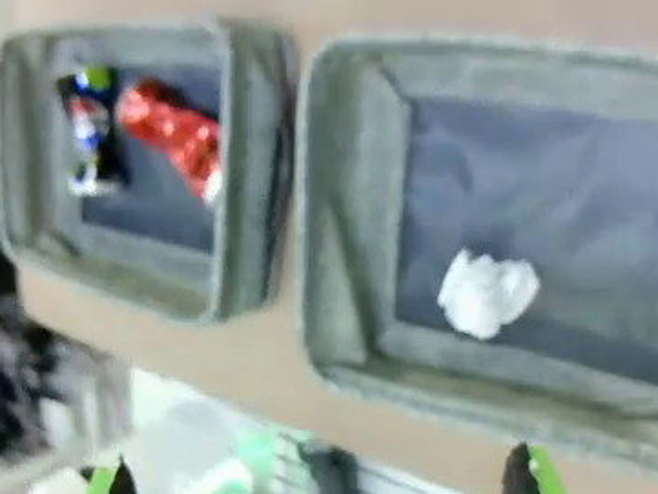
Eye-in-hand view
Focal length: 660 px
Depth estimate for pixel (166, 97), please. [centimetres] 53.6 cm
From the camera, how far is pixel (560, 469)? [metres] 0.432 m
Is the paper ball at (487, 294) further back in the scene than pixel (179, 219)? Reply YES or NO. NO
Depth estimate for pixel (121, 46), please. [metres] 0.563 m
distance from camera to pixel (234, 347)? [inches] 22.6 in
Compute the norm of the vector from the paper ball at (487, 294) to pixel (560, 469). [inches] 5.6 in
